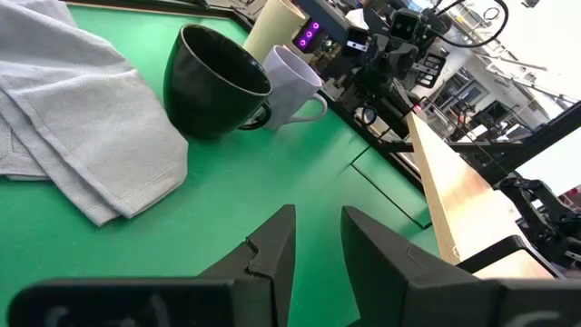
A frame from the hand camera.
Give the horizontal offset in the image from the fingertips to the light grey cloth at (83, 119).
left 18.1 cm
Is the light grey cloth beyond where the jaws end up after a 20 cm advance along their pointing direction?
no
